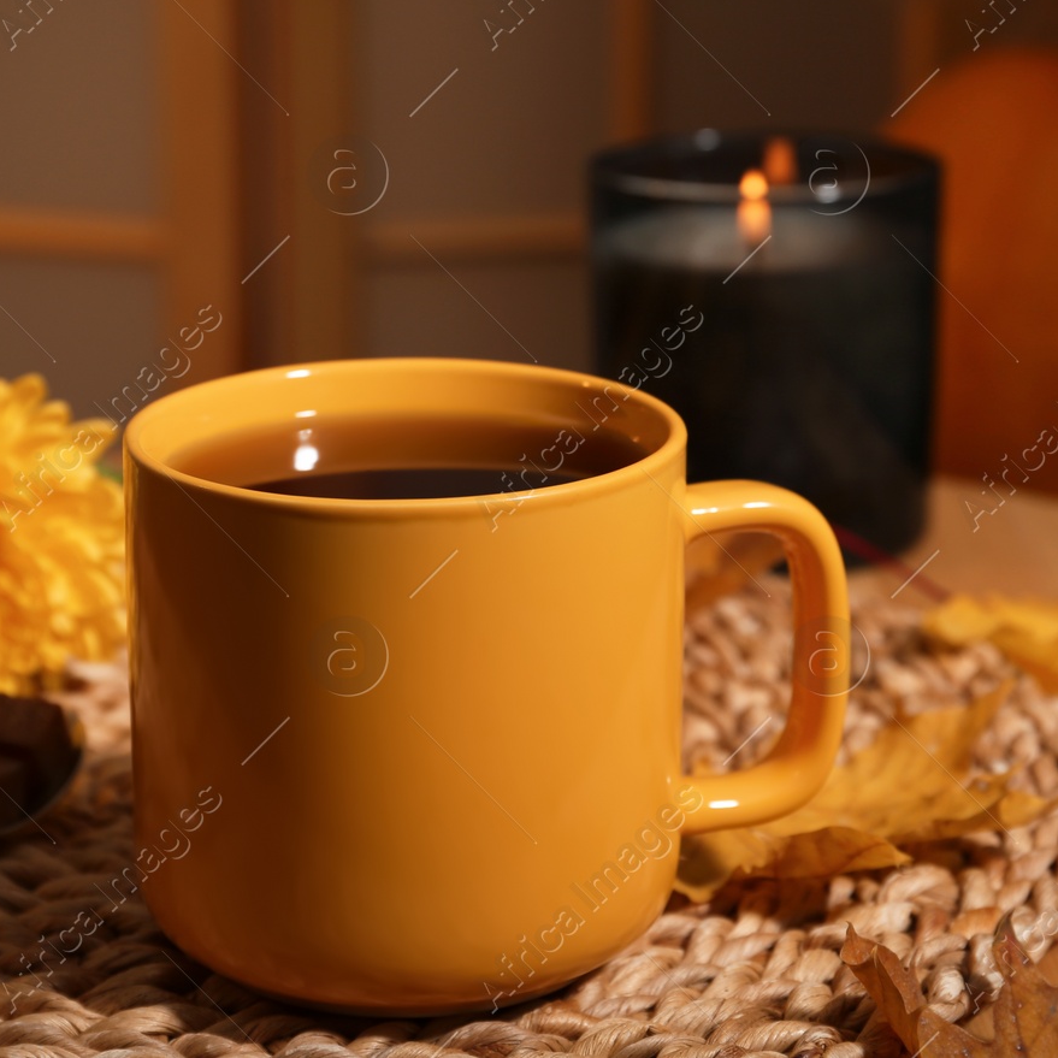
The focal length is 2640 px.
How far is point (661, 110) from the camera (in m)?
1.06
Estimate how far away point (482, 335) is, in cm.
107.1
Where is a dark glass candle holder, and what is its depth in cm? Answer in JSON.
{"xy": [778, 312], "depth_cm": 59.0}
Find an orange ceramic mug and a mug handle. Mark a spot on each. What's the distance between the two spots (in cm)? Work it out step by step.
Orange ceramic mug: at (433, 695), depth ≈ 40.0 cm
Mug handle: at (810, 652), depth ≈ 43.7 cm
Gap in the image plane ≈ 6.0 cm
Depth gap = 43.7 - 40.0 = 3.7 cm
Distance = √(gap in the image plane² + depth gap²) = √(6.0² + 3.7²) = 7.0 cm
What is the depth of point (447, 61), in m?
1.03
